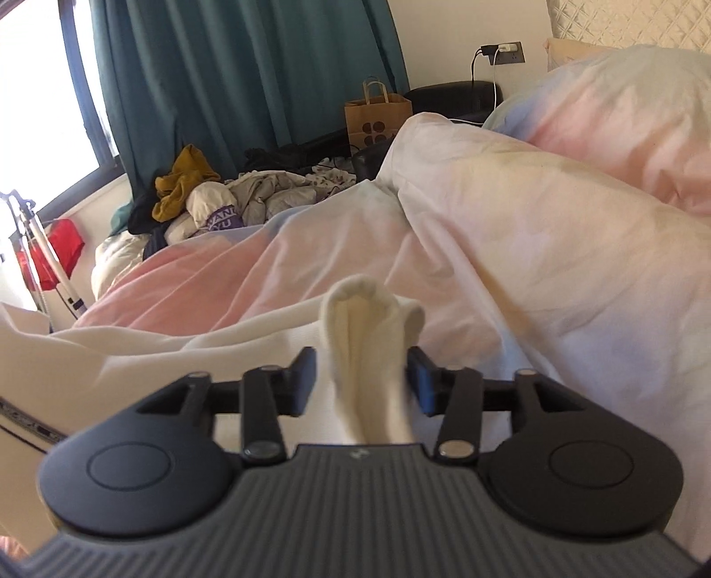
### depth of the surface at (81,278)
~117.8 centimeters

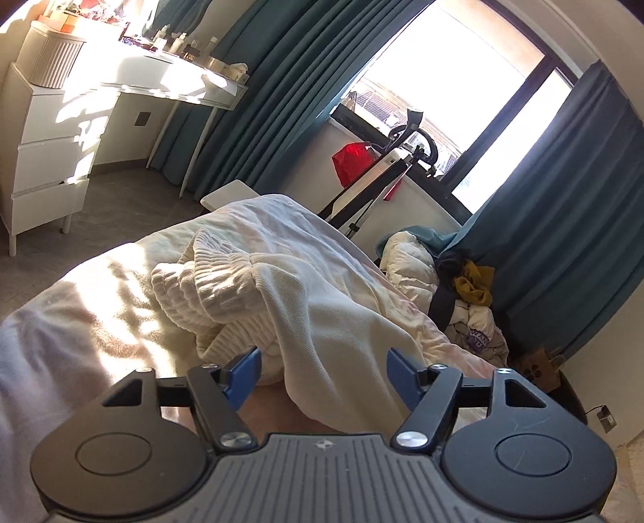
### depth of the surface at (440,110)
~163.4 centimeters

